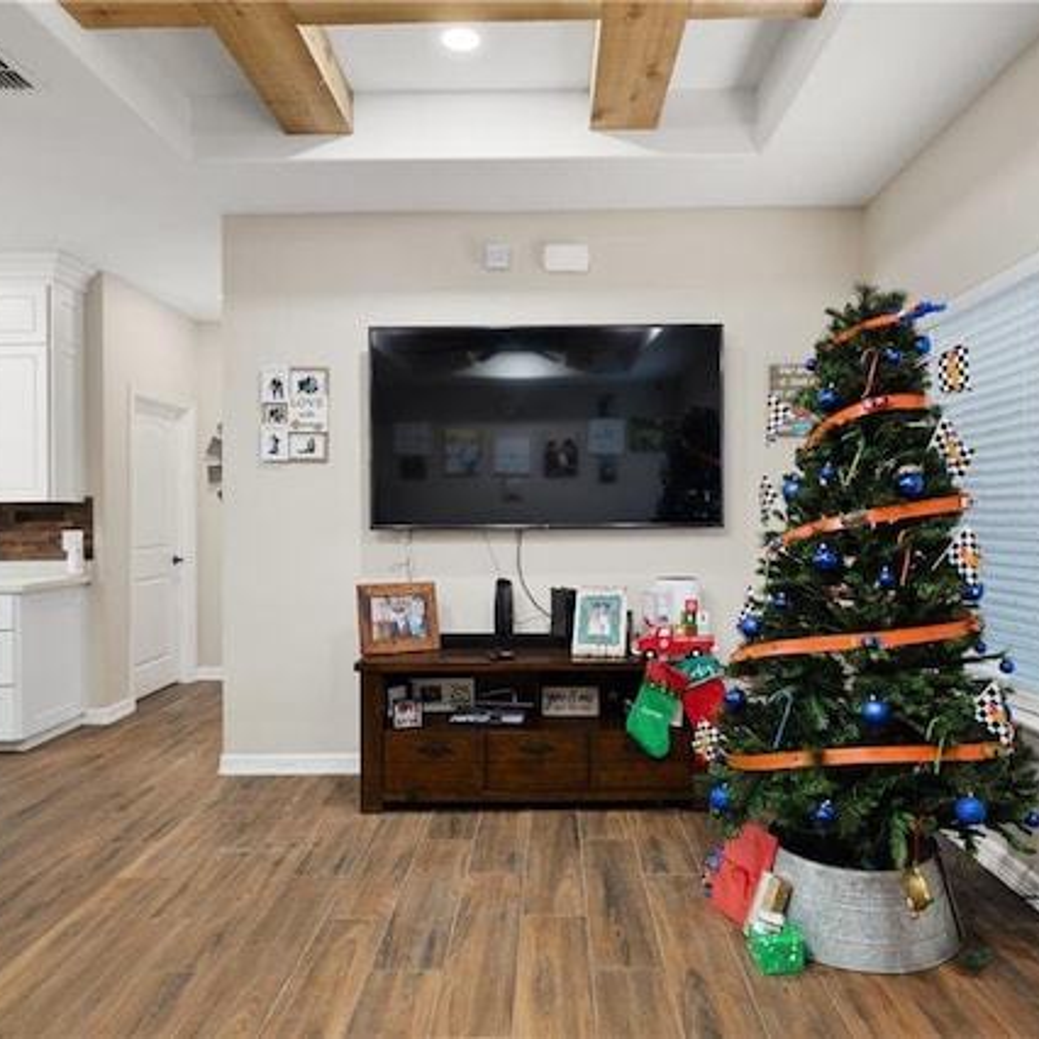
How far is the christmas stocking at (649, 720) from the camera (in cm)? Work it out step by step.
Opposite edges: (661, 686), (644, 753)
Actual size ~ 27.5 cm
Size in the image = sqrt((661 - 644)**2 + (753 - 686)**2) = 69 px
Focal length ~ 800 px
Distance = focal length * actual size / size in the image = 800 * 27.5 / 69 = 318.8 cm
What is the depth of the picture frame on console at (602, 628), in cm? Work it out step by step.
Opposite edges: (599, 588), (599, 658)
Actual size ~ 29.5 cm
Size in the image = 658 - 588 = 70 px
Distance = focal length * actual size / size in the image = 800 * 29.5 / 70 = 337.1 cm
